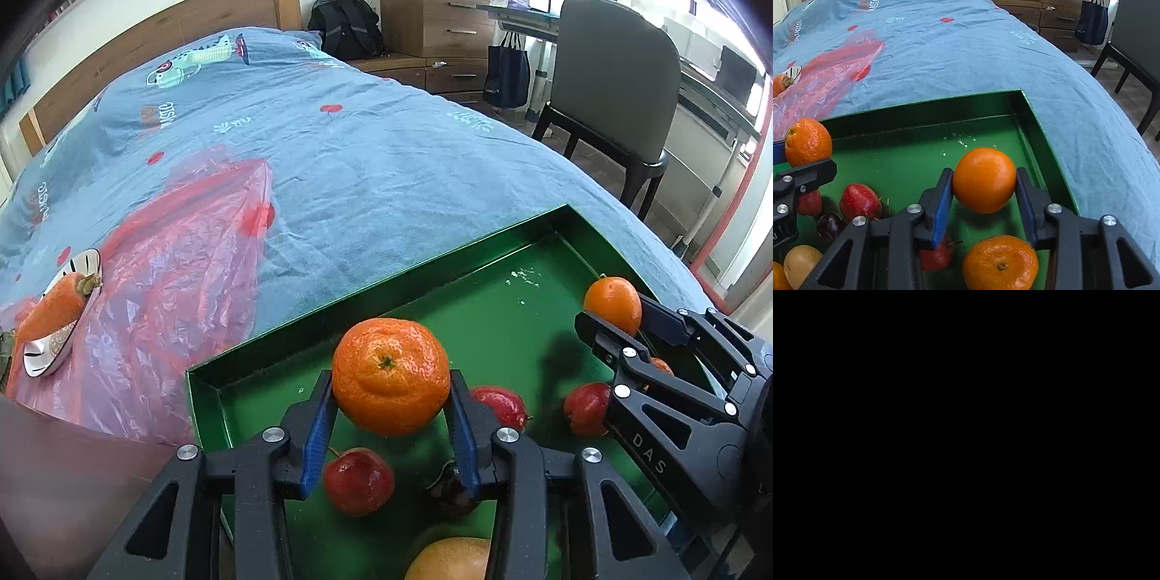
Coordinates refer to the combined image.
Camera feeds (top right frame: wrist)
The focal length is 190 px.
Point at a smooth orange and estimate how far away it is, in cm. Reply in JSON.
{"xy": [984, 180], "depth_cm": 9.7}
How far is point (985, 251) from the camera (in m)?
0.086
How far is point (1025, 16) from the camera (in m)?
1.211
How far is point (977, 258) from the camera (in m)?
0.084
